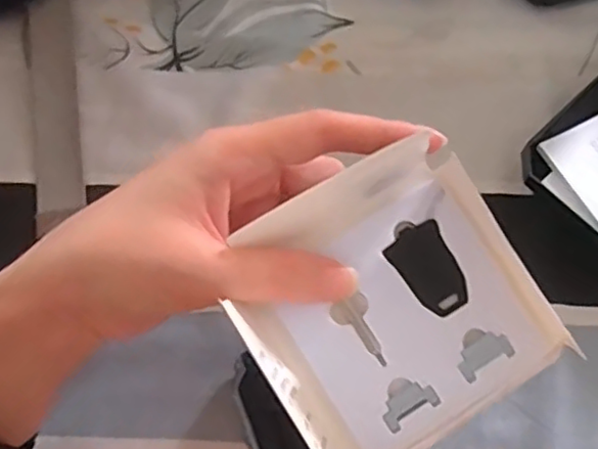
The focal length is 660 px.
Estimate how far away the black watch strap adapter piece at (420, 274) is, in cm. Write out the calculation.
Opposite edges: (401, 223), (449, 314)
Physical size ≈ 3.8 cm
Size in pixels = √((449 - 401)² + (314 - 223)²) = 103 px
Depth = focal length · physical size / size in pixels = 660 · 3.8 / 103 = 24.3 cm
